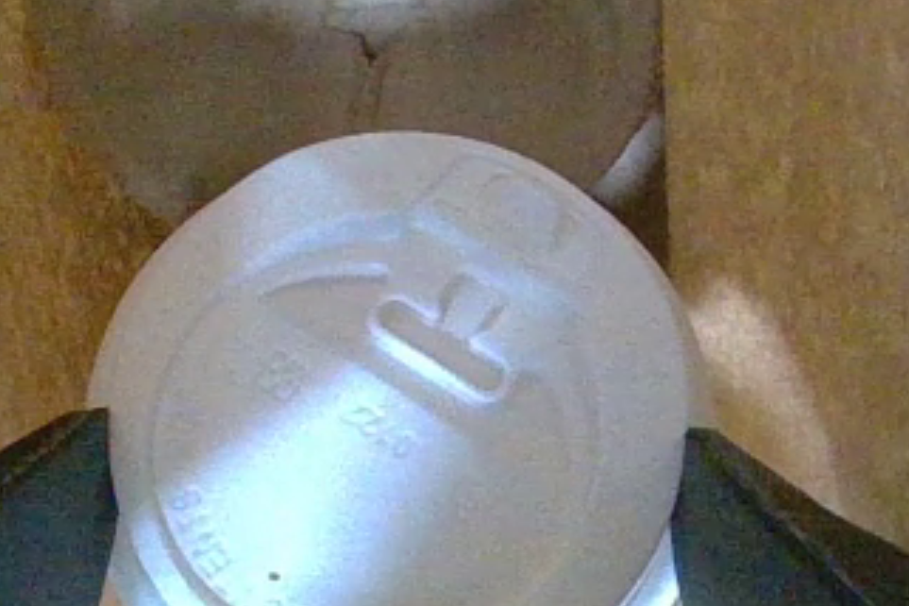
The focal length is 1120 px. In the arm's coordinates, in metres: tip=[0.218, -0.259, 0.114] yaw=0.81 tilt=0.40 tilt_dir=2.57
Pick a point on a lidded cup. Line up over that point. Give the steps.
Lidded cup: at (392, 392)
Spot straight below the gripper: (390, 446)
Offset right in the picture ≈ 0.003 m
Offset up in the picture ≈ 0.018 m
Picture right, in the arm's axes = (cos(yaw), sin(yaw)) = (cos(0.81), sin(0.81)) = (0.689, 0.724)
Picture up, in the arm's axes = (-sin(yaw), cos(yaw)) = (-0.724, 0.689)
Move = offset right × picture right + offset up × picture up = 0.003 × (0.689, 0.724) + 0.018 × (-0.724, 0.689) = (-0.011, 0.015) m
Goal = tip + move = (0.218, -0.259) + (-0.011, 0.015) = (0.207, -0.244) m
Length of the move = √((-0.011)² + 0.015²) = 0.019 m
Lined up to begin with (within 0.02 m)? 0.019 < 0.02, so yes
